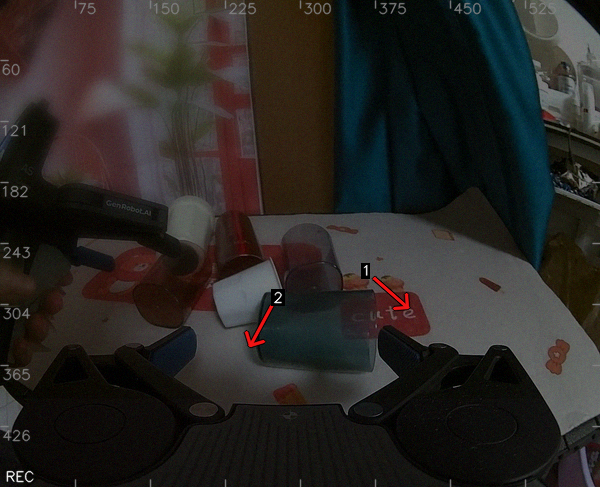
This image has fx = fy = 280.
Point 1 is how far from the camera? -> Point 1 has a depth from the camera of 296mm.
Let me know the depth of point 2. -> The scene depth at point 2 is 267mm.
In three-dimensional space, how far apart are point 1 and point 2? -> Measured point to point, point 1 and point 2 are 178mm apart.
